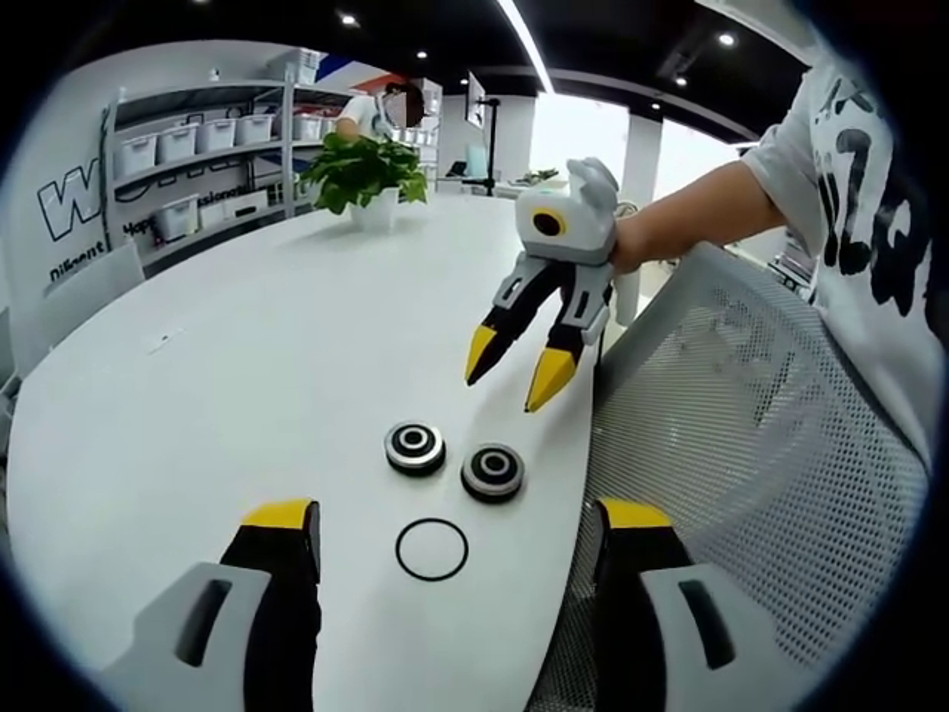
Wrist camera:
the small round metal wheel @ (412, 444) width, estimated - 4.3 centimeters.
